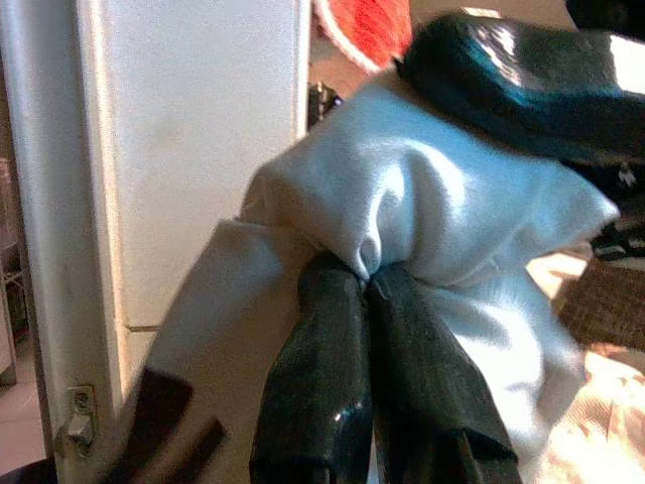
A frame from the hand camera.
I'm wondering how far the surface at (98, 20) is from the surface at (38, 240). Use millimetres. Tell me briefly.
I'd say 157 millimetres.

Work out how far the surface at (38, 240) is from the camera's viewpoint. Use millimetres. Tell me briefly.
294 millimetres.

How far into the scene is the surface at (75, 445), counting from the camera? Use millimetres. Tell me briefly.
Somewhere near 338 millimetres.

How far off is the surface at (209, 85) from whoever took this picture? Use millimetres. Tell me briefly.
301 millimetres or so.

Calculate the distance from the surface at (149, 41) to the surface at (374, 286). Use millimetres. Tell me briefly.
Around 278 millimetres, point to point.

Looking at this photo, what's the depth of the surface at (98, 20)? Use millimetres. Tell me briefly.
The depth is 265 millimetres.

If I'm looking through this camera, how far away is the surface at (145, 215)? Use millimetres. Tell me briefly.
I'd say 314 millimetres.

